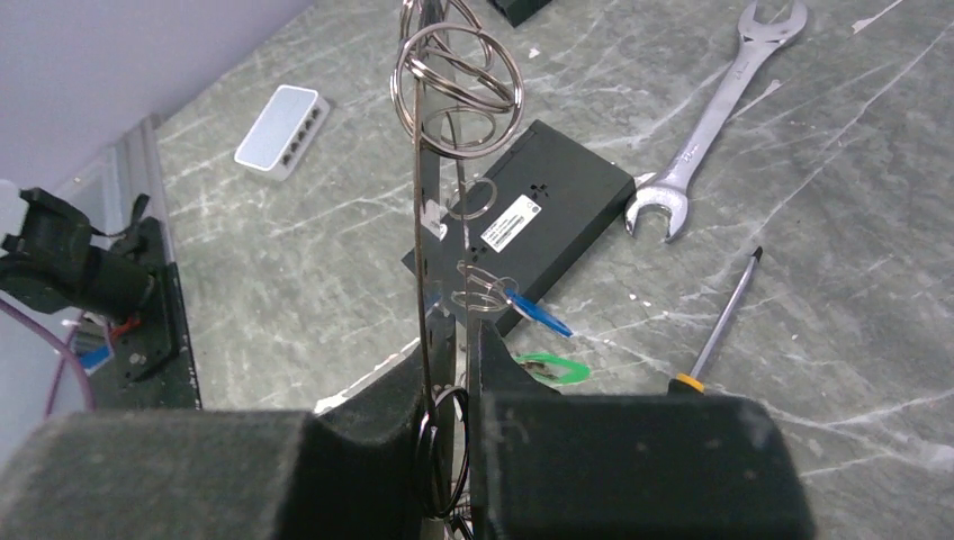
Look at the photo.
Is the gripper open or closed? The gripper looks nearly closed, with only a narrow gap between its jaws.
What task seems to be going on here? The gripper seems to be handling a set of metal rings, though the exact goal isn't clear.
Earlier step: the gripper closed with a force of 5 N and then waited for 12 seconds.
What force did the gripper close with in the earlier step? It closed with a force of 5 N.
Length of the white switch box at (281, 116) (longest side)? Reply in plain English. Looks like 10.7 cm.
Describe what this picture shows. Dark gripper jaws and a set of metal rings are seen above a grey marbled surface with a wrench, a screwdriver, a flat black box and a small white box with ports.
